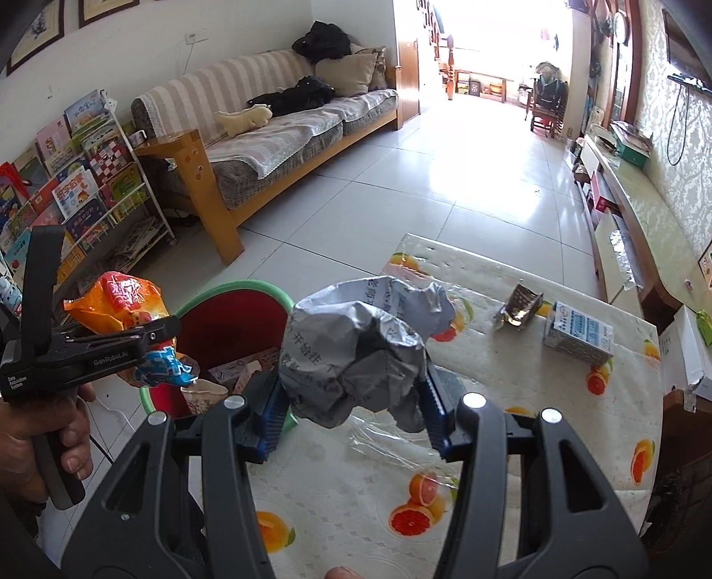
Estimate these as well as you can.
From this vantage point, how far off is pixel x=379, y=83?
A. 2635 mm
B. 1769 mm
B. 1769 mm
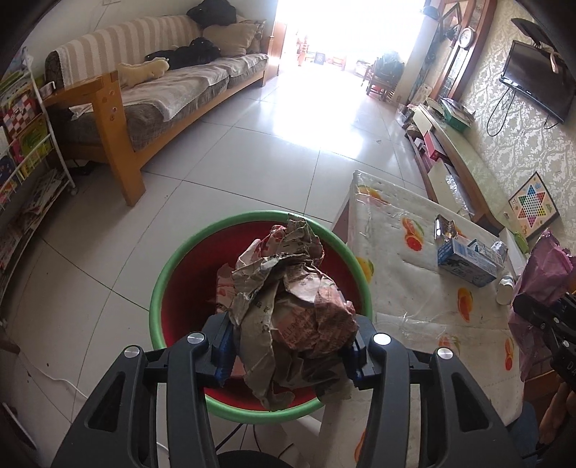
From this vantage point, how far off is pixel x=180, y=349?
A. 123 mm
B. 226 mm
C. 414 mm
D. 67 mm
D. 67 mm
